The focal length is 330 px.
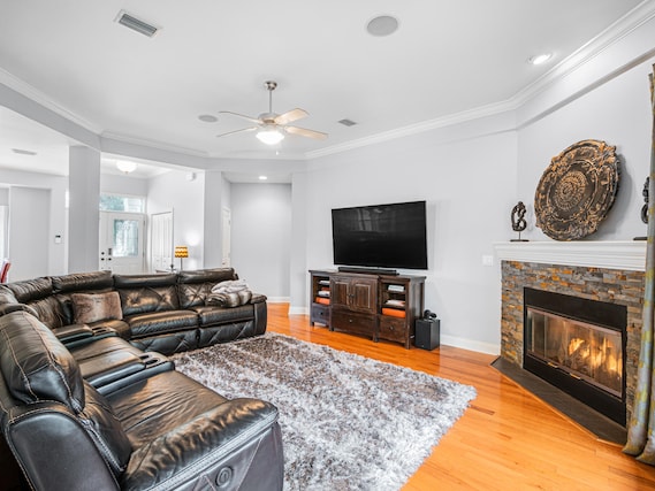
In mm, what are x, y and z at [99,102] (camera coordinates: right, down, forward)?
(-2756, -1727, 4059)

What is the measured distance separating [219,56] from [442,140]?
292cm

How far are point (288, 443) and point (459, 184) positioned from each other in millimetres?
3618

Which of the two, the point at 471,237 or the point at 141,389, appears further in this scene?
the point at 471,237

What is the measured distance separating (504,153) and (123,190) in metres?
7.99

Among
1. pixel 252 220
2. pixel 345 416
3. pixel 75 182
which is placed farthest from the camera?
pixel 252 220

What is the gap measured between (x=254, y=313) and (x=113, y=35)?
3.35m

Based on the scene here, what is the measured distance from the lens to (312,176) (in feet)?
20.0

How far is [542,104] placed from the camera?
342 centimetres

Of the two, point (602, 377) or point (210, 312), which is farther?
point (210, 312)

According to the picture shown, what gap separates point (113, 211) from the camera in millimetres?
7826

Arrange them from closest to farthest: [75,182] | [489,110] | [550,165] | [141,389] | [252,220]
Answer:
1. [141,389]
2. [550,165]
3. [489,110]
4. [75,182]
5. [252,220]

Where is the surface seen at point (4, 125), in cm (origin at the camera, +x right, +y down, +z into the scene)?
(-413, -153, 430)

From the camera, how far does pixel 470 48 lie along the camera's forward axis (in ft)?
9.34

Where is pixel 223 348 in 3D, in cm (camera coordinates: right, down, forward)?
(-126, 126, 407)

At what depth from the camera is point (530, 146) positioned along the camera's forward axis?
368cm

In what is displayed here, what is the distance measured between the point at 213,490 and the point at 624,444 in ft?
8.72

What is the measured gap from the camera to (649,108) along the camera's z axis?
2498mm

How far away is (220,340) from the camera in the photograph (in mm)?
4295

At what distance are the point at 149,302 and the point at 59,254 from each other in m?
5.32

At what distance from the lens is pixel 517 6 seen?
2.34 m

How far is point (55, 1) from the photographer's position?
2.37 m
